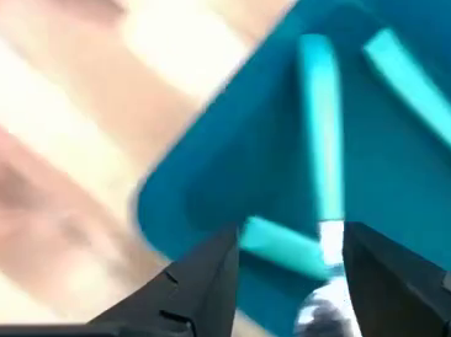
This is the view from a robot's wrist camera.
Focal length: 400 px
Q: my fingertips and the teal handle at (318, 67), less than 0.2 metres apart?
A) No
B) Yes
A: B)
